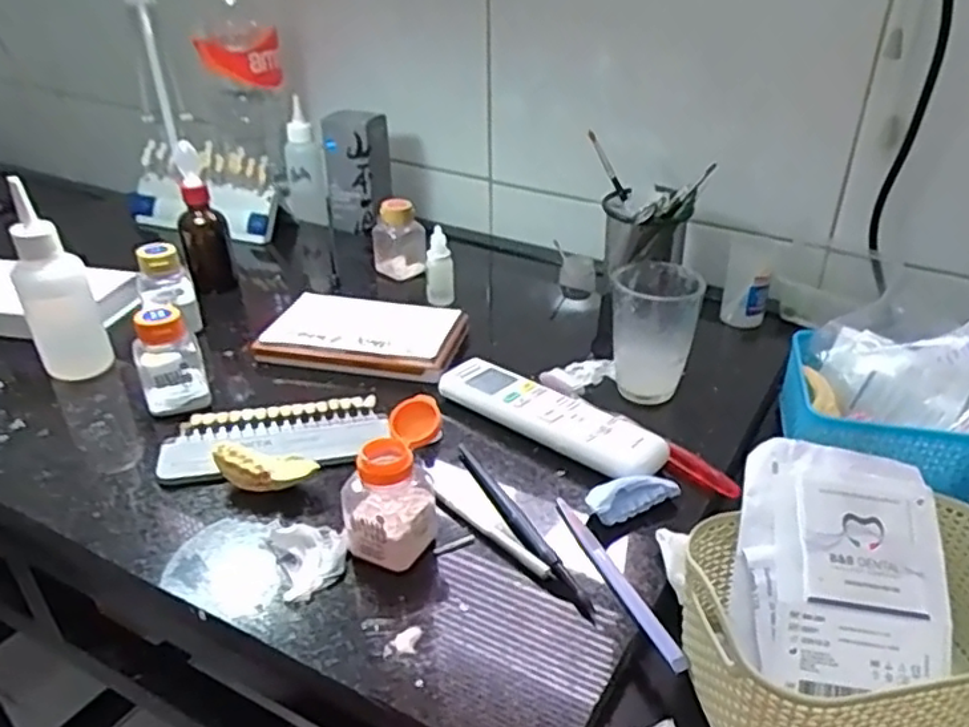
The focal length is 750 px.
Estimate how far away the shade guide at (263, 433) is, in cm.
52.3
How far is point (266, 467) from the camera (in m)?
0.469
